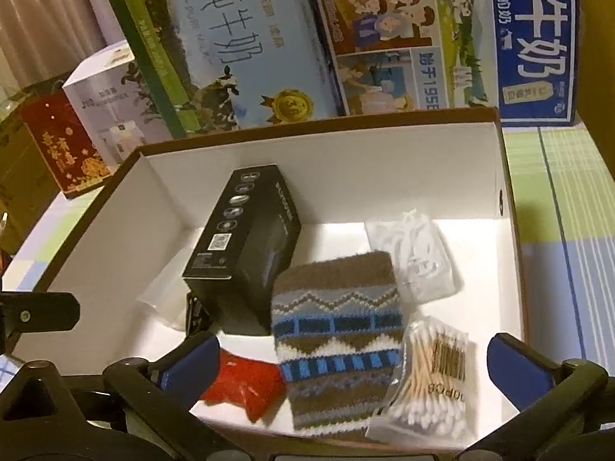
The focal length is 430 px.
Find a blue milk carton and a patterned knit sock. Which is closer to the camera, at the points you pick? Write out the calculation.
Blue milk carton: pixel (433, 21), depth ≈ 41.0 cm
Patterned knit sock: pixel (337, 317), depth ≈ 29.3 cm
Compare the depths: 29.3 < 41.0
Answer: patterned knit sock
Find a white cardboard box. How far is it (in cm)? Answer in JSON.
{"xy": [350, 171], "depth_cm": 36.9}
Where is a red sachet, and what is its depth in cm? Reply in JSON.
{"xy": [251, 384], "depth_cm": 29.2}
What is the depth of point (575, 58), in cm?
40.1
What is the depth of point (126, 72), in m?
0.436
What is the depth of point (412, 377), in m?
0.265
